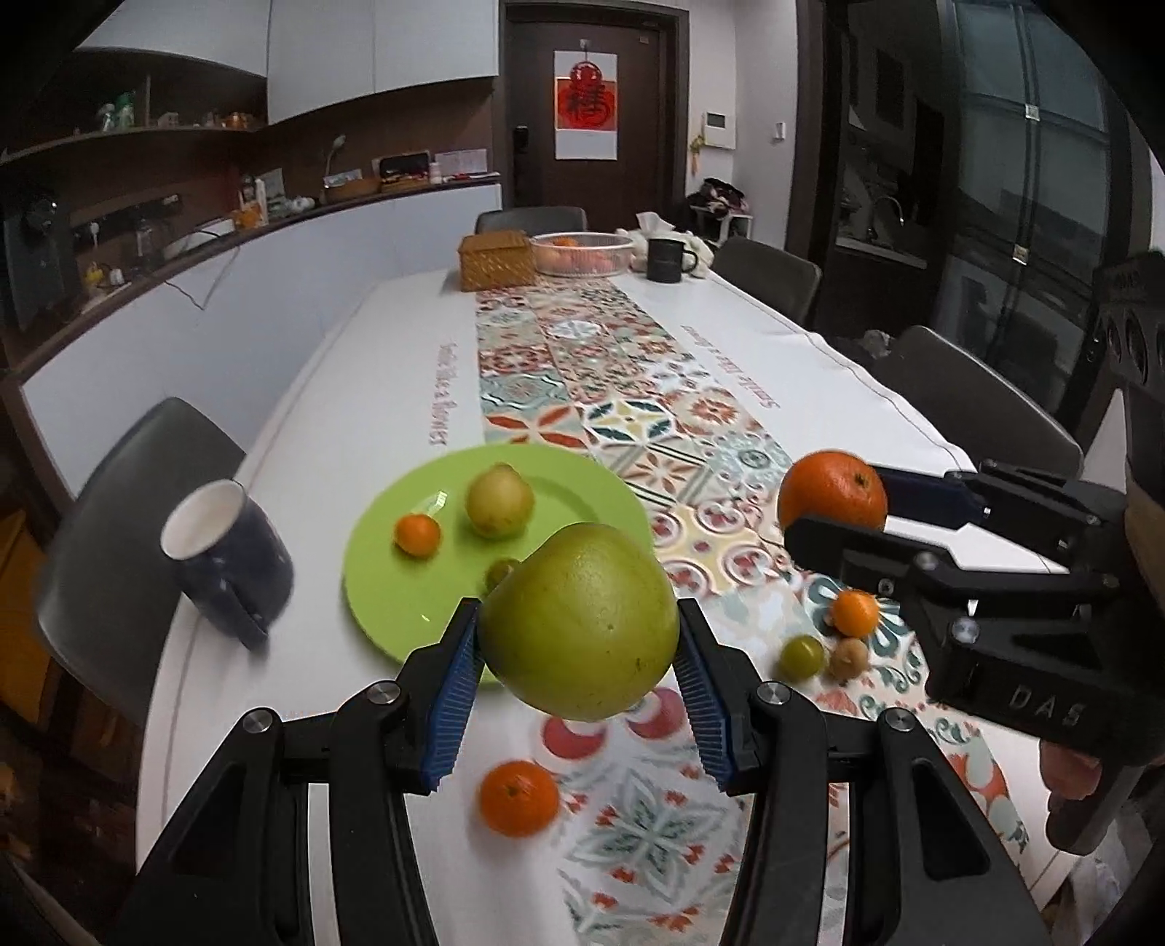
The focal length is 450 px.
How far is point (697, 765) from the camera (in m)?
0.204
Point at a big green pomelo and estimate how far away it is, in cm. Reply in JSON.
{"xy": [583, 619], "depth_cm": 8.8}
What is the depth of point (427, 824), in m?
0.177
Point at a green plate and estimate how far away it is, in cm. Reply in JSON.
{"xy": [408, 597], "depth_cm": 27.9}
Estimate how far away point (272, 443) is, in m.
0.447
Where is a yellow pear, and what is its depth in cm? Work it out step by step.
Location: (499, 503)
Opposite edges: (481, 473), (518, 534)
Size in pixels = √((518 − 481)² + (534 − 473)²) = 71 px
Actual size ≈ 5.0 cm
Distance = focal length × actual size / size in pixels = 450 × 5.0 / 71 = 31.7 cm
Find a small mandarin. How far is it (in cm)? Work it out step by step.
Location: (417, 535)
Opposite edges: (417, 514), (417, 559)
Size in pixels = 559 − 514 = 45 px
Actual size ≈ 3.2 cm
Distance = focal length × actual size / size in pixels = 450 × 3.2 / 45 = 32.0 cm
